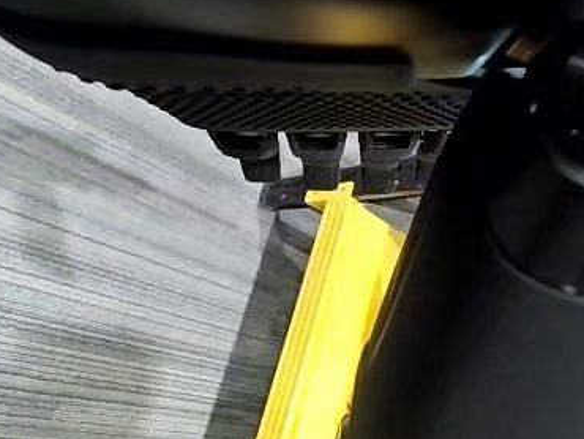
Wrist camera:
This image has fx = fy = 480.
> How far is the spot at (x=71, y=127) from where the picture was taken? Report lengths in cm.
59.3 centimeters
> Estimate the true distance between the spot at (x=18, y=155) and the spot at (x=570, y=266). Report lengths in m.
0.613 meters
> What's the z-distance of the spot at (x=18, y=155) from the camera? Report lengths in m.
0.563 meters
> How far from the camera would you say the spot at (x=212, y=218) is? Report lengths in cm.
70.1 centimeters
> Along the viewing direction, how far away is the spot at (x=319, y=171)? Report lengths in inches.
7.3 inches
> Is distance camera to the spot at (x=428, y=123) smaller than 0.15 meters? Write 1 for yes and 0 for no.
1
